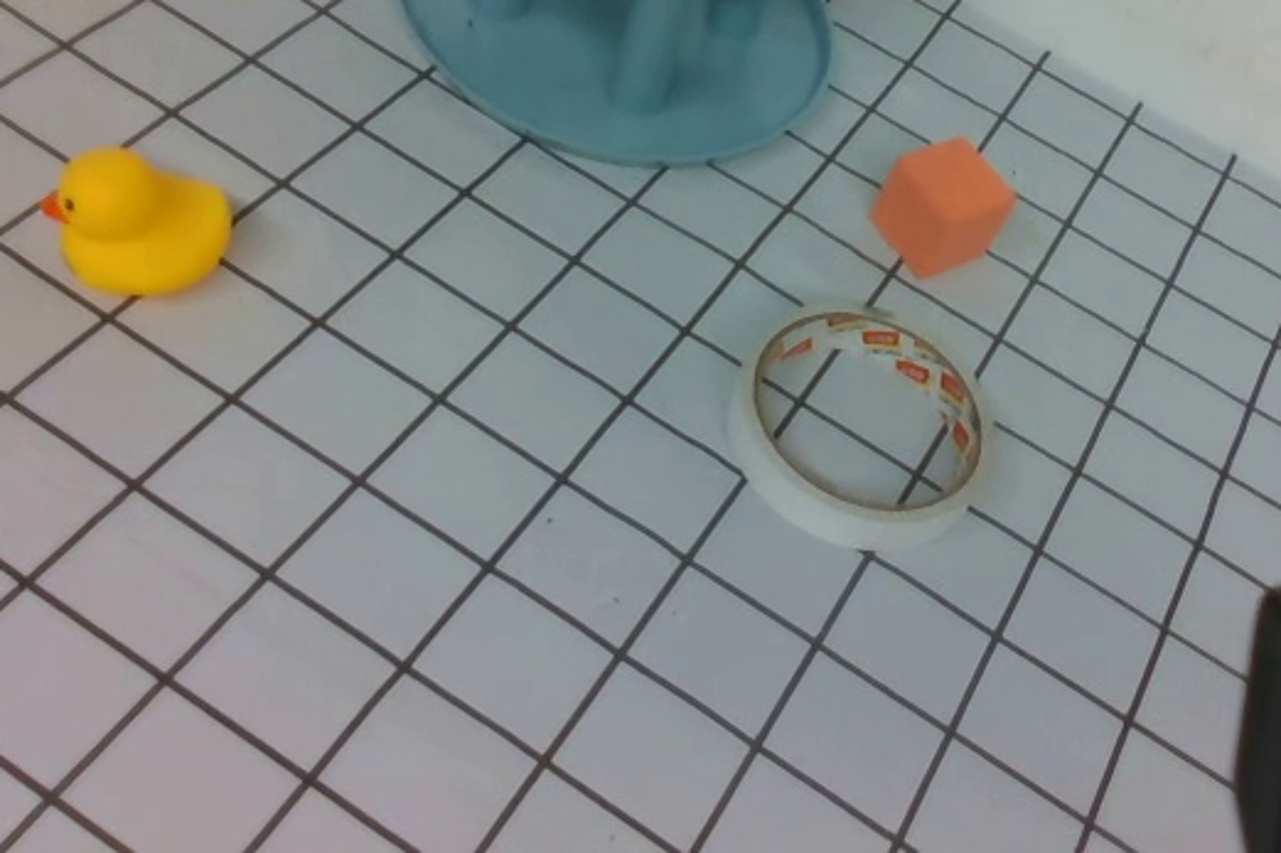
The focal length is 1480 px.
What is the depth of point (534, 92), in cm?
58.8
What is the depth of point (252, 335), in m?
0.49
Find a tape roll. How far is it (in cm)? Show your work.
Position in the image: (849, 522)
Endpoints: (749, 366), (972, 496)
Size in pixels = sqrt((972 - 749)^2 + (496 - 366)^2) = 258 px
True size: about 8.8 cm
Depth = focal length * true size / size in pixels = 1480 * 8.8 / 258 = 50.5 cm
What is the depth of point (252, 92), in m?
0.55
